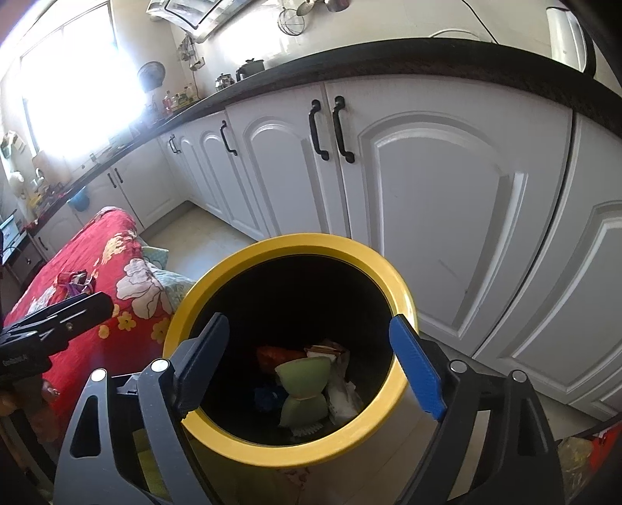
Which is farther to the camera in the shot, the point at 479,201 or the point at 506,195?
the point at 479,201

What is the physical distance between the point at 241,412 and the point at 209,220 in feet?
4.700

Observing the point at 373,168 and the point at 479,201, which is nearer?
the point at 479,201

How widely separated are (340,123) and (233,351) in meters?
0.415

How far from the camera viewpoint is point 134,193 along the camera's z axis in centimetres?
136.9

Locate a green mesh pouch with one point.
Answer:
[303,389]

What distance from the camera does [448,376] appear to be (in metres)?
0.066

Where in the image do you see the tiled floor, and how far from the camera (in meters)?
(194, 237), 1.405 meters

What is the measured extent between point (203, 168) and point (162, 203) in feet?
2.786

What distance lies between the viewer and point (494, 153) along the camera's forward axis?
21.9cm

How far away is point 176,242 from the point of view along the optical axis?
143.4 cm

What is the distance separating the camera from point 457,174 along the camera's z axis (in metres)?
0.282

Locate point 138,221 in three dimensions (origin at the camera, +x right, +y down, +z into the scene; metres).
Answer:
(-1.305, -0.256, 1.474)

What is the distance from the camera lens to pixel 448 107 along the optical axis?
22.8 cm

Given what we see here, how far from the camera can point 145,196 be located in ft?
4.760

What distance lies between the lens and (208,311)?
0.944 ft

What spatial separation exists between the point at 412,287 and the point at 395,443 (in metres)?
0.372

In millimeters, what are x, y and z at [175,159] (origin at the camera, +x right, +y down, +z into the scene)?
(-879, -630, 1296)

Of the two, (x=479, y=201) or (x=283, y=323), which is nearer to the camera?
(x=479, y=201)

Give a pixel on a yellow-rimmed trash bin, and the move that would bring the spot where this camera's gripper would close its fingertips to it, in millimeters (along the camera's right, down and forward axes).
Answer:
[404, 295], offset (88, 2, 79)
